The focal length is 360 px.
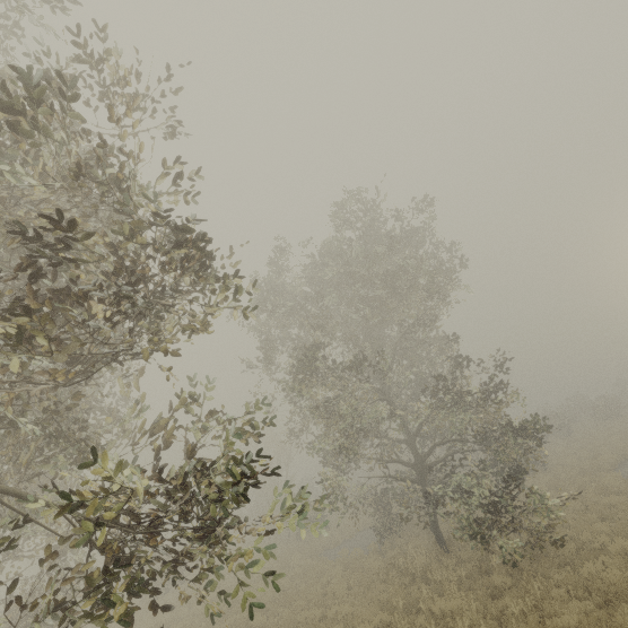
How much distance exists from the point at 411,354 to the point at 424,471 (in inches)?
209

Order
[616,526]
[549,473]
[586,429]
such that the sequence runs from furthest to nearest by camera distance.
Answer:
[586,429] > [549,473] > [616,526]

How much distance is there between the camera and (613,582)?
359 inches

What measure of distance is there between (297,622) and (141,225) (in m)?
15.4

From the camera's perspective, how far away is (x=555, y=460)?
82.5 ft

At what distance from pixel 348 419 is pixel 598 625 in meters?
7.48

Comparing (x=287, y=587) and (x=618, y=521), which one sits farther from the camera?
(x=287, y=587)

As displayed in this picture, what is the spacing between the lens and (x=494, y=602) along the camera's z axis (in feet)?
33.4

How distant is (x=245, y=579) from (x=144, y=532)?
18.7 meters

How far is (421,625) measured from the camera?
35.5 ft

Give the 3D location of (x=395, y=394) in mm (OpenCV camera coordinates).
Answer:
(3719, 3593, 16328)

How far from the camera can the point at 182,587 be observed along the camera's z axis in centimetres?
2388

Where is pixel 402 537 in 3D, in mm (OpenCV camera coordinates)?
(4631, 11490, 19059)

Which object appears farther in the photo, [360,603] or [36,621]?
[360,603]

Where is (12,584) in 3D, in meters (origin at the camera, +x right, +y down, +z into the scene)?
(-3.45, 3.10, 4.38)

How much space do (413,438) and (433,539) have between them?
5420mm

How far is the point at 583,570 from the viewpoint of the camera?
997 centimetres

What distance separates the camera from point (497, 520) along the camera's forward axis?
1186cm

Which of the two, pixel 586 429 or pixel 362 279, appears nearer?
pixel 362 279

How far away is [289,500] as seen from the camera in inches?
204

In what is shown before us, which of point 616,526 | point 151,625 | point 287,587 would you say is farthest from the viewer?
point 151,625

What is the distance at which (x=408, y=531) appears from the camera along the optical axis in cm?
2022
